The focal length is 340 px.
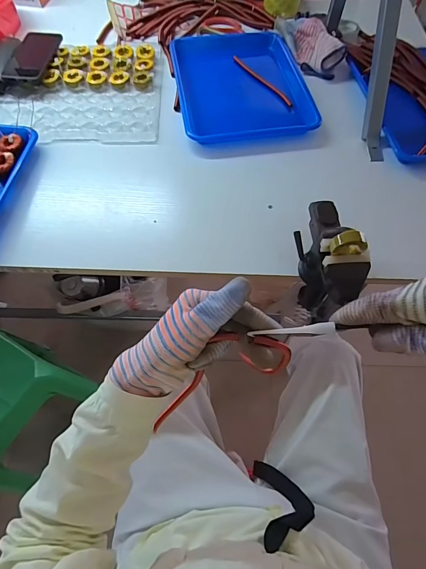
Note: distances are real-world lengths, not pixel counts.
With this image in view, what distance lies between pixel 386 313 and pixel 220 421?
0.904 meters

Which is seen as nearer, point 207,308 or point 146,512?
point 207,308

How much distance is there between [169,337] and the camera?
0.924ft

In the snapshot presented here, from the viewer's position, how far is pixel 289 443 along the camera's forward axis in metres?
0.544

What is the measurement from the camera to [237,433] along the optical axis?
1019mm

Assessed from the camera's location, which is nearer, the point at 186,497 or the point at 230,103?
the point at 186,497

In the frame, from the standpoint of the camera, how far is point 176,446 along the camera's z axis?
0.557m

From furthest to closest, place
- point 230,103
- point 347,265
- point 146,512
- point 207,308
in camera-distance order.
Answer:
point 230,103 → point 146,512 → point 347,265 → point 207,308

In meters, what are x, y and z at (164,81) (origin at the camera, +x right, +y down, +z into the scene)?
(-0.099, -0.419, 0.705)

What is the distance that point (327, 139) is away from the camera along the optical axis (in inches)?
24.88

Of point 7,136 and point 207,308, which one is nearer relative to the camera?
point 207,308

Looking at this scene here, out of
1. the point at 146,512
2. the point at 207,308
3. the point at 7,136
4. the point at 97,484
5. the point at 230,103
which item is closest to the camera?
the point at 207,308

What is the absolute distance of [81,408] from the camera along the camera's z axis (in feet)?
1.016

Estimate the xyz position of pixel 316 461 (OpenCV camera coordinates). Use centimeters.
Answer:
(15.5, 26.6, 51.3)

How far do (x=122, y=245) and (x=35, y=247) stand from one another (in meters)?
0.129

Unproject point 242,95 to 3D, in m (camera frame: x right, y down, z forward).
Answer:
(0.058, -0.378, 0.681)

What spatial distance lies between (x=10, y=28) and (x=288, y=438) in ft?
3.399

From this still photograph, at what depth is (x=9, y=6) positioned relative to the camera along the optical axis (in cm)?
76.4

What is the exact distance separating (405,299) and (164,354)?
0.188 m

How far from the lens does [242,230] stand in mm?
535

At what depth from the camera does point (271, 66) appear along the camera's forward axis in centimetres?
71.0

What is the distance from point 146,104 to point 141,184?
0.663ft

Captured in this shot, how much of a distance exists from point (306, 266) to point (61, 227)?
37.6 centimetres
